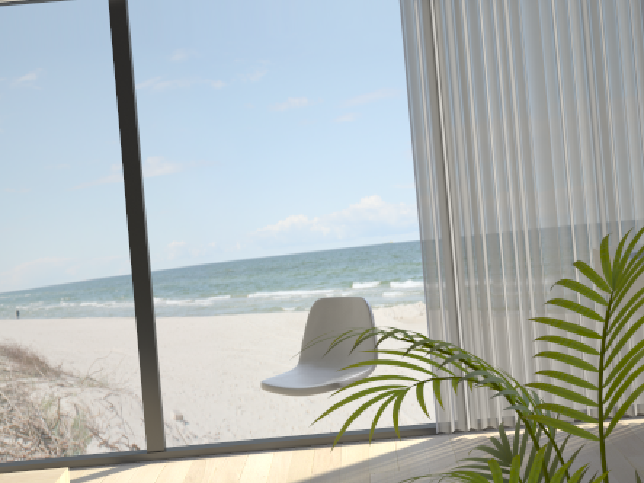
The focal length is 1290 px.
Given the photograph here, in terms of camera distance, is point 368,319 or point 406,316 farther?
point 406,316

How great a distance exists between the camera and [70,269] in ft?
51.4

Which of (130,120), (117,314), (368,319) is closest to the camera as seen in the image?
(368,319)

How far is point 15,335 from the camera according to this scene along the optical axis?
15.5m

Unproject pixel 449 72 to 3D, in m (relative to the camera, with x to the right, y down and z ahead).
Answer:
(0.55, -0.73, 5.49)

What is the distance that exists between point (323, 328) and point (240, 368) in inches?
423

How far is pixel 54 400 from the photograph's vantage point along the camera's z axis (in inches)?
617

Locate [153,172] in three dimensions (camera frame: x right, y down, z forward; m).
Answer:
(-2.06, -0.85, 15.81)

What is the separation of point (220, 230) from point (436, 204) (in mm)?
10513

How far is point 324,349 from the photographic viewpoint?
17.8 feet

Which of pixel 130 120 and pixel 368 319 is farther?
pixel 130 120

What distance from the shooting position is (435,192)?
558cm

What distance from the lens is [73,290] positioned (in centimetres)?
1569

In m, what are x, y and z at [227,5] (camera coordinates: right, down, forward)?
(-1.17, -2.92, 15.78)

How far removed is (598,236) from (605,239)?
3.93 meters

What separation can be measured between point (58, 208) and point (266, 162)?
255cm

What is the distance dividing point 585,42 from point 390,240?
34.5 feet

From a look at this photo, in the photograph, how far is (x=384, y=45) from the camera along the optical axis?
15.8m

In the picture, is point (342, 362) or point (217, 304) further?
point (217, 304)

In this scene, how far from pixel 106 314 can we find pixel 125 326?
10.7 inches

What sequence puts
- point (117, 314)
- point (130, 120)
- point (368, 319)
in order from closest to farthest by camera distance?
point (368, 319)
point (130, 120)
point (117, 314)

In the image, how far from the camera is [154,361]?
574 centimetres

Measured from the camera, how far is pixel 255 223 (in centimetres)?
1598
